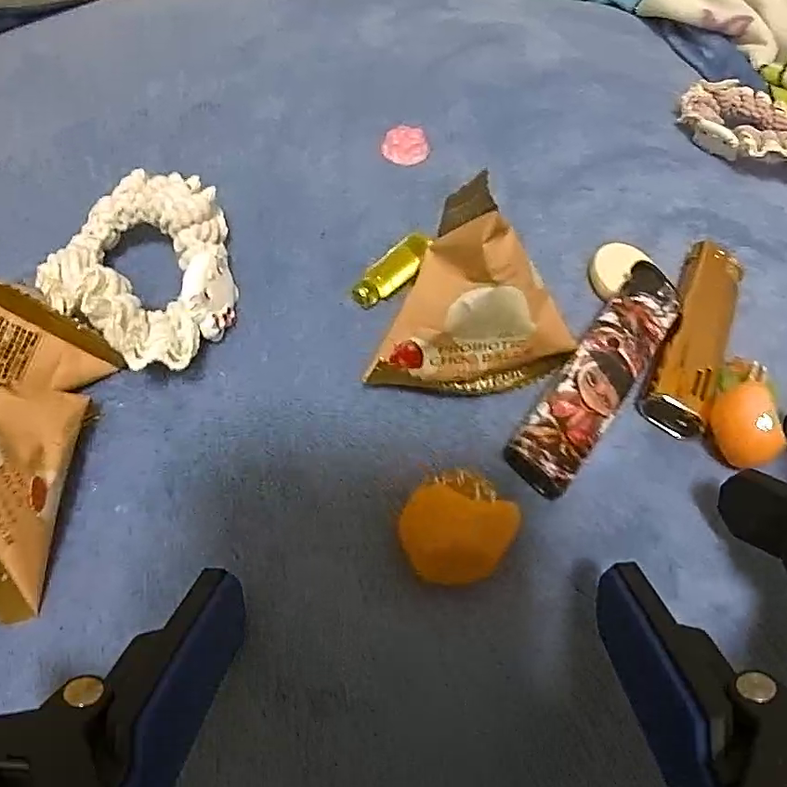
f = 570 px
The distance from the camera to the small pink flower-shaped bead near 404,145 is 19.7 centimetres.
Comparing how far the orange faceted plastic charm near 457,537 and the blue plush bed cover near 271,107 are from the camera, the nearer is the orange faceted plastic charm.
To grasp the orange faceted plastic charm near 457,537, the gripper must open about 2.4 centimetres.
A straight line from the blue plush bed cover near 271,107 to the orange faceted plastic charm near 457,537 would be 18.9 centimetres long.
